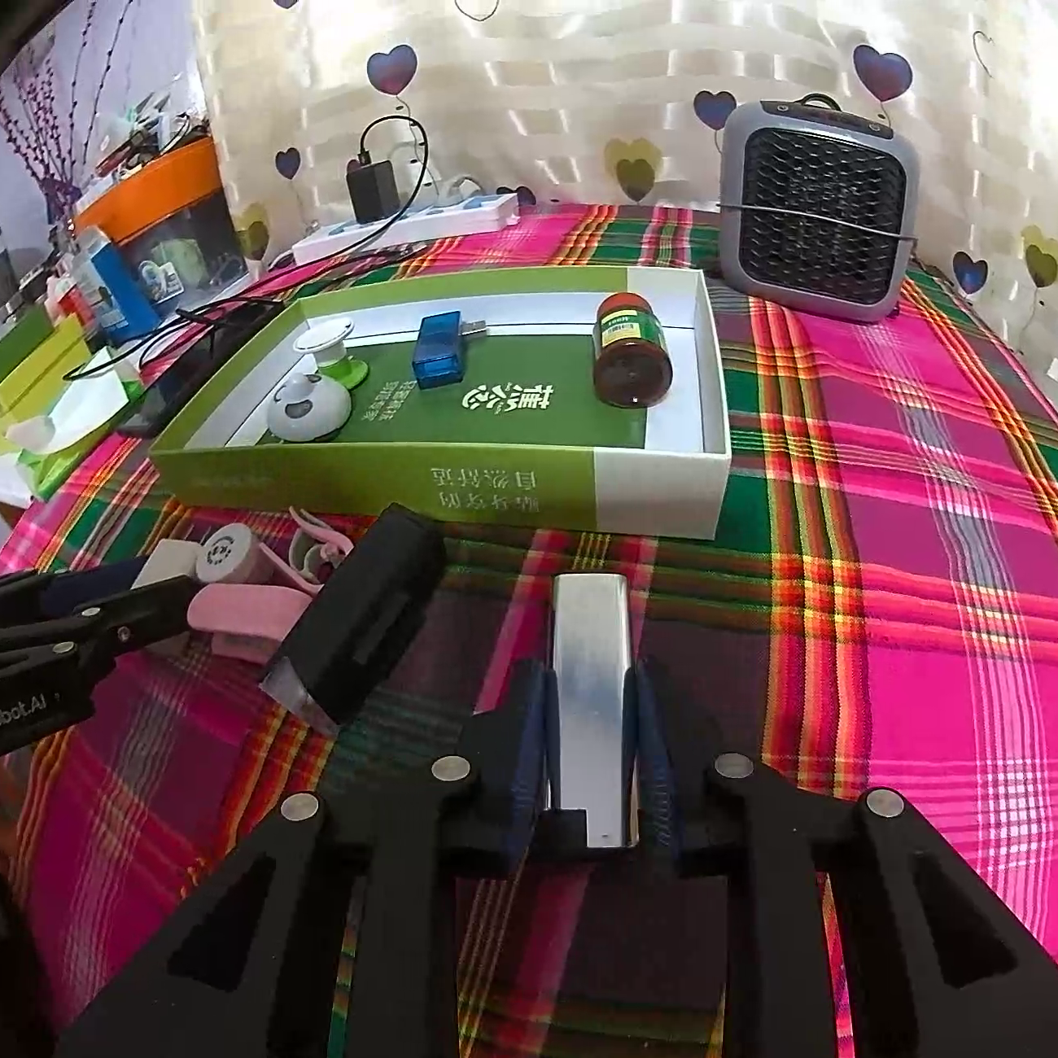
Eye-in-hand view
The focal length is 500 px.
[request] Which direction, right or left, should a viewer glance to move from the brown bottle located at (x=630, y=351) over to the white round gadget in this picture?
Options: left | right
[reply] left
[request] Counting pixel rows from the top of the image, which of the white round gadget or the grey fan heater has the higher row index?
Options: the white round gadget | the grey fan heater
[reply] the white round gadget
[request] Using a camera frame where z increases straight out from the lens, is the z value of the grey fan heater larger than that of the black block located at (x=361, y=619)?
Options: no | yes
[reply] yes
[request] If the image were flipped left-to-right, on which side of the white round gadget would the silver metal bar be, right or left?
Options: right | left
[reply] left
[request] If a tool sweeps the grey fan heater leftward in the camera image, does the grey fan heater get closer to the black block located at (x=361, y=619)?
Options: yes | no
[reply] yes
